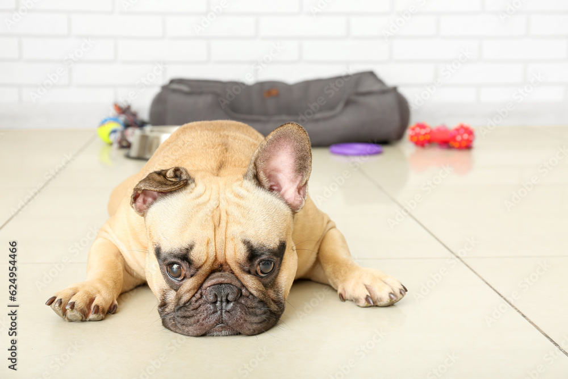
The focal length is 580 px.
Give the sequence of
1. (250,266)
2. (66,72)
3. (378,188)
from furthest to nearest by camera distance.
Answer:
(66,72), (378,188), (250,266)

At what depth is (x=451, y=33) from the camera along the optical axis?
6.46 meters

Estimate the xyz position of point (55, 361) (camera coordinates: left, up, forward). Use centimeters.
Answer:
(68, -51, 172)

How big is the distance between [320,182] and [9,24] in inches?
157

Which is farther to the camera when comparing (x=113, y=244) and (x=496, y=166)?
(x=496, y=166)

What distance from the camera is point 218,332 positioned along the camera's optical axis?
183 cm

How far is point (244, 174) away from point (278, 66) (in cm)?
460

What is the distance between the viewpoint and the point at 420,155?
5156 mm

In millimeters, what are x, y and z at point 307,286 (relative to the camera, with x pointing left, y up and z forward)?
(-94, -398, 2375)

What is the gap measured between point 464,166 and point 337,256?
2.68 meters

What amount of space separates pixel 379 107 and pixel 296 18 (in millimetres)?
1632

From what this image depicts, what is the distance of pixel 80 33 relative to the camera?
6.14 m

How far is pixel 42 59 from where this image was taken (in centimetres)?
615

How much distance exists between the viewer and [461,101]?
6.60 m

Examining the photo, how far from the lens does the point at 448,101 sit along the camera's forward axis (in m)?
6.58

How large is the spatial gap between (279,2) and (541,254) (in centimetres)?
443

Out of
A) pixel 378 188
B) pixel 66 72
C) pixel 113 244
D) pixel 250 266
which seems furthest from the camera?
pixel 66 72

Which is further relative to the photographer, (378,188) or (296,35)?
(296,35)

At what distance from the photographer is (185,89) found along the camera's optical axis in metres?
5.46

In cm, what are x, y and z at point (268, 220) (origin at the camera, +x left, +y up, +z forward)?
(5, -10, 186)

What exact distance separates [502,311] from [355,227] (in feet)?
3.67

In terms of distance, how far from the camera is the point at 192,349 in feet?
5.87

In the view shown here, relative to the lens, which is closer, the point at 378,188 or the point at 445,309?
the point at 445,309
